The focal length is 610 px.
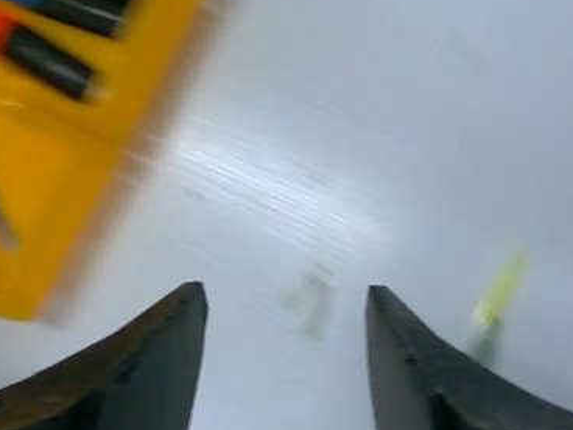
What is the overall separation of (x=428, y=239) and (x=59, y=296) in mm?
235

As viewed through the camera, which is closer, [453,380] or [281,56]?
[453,380]

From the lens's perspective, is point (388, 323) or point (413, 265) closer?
point (388, 323)

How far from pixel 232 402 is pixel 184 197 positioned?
0.422 feet

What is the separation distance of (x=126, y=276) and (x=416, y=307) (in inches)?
7.08

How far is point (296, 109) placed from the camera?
37.5 cm

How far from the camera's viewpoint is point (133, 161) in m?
0.395

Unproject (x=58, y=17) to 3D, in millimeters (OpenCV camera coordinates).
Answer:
(-148, -128, 402)

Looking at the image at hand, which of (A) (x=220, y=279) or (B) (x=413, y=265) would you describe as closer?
(B) (x=413, y=265)

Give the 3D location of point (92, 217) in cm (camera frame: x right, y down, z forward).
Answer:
(-12.4, 0.2, 39.7)

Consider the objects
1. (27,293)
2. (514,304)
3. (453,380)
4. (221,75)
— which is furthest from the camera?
(221,75)

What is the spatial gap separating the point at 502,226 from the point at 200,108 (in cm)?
19.7

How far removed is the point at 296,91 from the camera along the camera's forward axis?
376mm

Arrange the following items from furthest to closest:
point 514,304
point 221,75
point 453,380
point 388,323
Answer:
point 221,75 > point 514,304 > point 388,323 > point 453,380

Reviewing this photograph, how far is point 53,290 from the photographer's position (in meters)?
0.397

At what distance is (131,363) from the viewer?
0.094 meters

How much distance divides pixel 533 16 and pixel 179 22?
20.7cm

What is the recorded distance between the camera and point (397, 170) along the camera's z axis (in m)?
0.357

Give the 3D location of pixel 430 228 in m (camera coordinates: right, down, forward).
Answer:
(0.083, 0.008, 0.350)

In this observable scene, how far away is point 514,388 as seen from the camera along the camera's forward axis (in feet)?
0.281

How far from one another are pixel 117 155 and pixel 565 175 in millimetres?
259

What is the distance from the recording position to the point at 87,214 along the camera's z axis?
37.0 centimetres

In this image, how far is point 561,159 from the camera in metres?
0.338
